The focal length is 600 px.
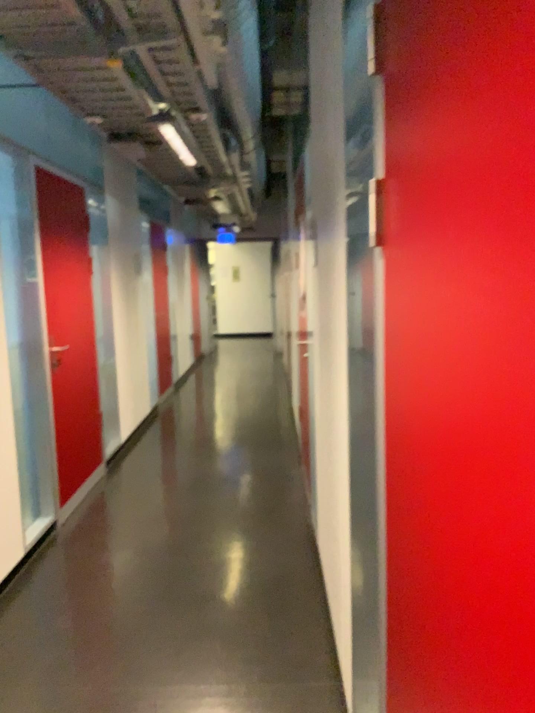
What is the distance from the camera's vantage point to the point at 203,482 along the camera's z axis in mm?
4316

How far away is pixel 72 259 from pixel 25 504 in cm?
162

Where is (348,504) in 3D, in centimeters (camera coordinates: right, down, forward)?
(24, 46, 177)

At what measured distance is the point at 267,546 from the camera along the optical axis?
10.5 ft

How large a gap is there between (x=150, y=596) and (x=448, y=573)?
231 cm

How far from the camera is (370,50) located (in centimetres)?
103

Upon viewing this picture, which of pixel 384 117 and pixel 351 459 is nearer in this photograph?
pixel 384 117

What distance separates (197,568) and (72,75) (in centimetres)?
235

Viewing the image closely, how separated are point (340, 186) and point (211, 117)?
193cm

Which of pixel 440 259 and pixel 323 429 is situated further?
pixel 323 429

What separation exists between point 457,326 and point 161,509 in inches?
133

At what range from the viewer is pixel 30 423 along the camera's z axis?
329 centimetres

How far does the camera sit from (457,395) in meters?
0.71

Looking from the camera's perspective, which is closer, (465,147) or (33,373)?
(465,147)

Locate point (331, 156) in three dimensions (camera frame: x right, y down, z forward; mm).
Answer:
(223, -658, 2051)

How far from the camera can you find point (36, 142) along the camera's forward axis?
3.21m

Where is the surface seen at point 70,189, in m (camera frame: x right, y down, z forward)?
(-1.27, -1.03, 3.89)

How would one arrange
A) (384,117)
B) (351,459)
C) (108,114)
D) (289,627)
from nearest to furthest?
(384,117) < (351,459) < (289,627) < (108,114)

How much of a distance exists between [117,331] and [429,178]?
429cm

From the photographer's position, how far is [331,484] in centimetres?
239

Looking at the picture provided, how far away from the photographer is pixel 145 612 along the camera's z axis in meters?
2.62

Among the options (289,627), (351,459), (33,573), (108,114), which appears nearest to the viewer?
(351,459)

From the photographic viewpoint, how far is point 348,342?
168 centimetres
